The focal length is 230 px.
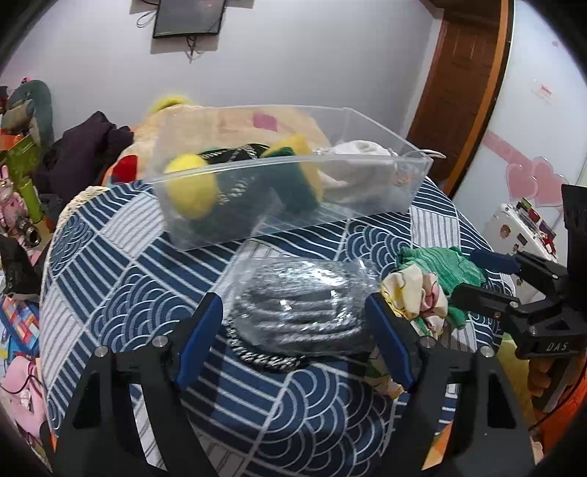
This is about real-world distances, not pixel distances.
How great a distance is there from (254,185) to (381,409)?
0.564 feet

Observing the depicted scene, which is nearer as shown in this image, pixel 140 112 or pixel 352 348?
pixel 352 348

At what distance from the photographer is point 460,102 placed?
1305 mm

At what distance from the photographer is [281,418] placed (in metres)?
0.099

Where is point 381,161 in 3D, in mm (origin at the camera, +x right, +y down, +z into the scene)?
(73, -63, 171)

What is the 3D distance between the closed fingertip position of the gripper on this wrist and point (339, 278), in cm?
2.9

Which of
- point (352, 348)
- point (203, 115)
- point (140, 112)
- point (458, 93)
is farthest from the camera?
point (458, 93)

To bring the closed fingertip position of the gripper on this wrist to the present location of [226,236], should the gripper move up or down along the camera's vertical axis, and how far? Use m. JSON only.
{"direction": "up", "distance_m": 0.036}

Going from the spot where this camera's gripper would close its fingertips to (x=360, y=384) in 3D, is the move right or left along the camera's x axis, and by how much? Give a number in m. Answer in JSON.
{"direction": "right", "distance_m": 0.042}

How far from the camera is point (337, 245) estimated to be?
19.6 centimetres

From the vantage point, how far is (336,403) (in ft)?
0.354

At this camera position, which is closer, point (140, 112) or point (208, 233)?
point (208, 233)

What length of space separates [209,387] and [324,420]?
7.1 centimetres

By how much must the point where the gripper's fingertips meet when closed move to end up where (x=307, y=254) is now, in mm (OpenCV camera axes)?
(11, -21, 54)

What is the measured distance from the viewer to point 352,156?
16.0 cm

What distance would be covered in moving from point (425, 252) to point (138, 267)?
0.232 m

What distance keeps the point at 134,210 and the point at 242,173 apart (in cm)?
14.5

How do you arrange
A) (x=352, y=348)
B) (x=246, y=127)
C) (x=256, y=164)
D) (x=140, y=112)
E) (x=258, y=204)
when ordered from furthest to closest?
(x=140, y=112) → (x=246, y=127) → (x=258, y=204) → (x=256, y=164) → (x=352, y=348)

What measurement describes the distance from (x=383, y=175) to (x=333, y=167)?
6.0 centimetres

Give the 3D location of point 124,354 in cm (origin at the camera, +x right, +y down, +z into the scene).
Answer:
(-6.5, 4.5, 6.0)

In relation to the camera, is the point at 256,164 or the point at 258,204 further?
the point at 258,204

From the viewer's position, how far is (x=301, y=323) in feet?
0.379

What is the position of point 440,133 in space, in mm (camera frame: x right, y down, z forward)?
(1369, -969, 1609)

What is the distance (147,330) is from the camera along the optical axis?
12.1 centimetres

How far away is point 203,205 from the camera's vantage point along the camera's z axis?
0.143 metres

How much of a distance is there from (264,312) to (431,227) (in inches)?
8.86

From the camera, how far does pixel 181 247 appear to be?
0.164 metres
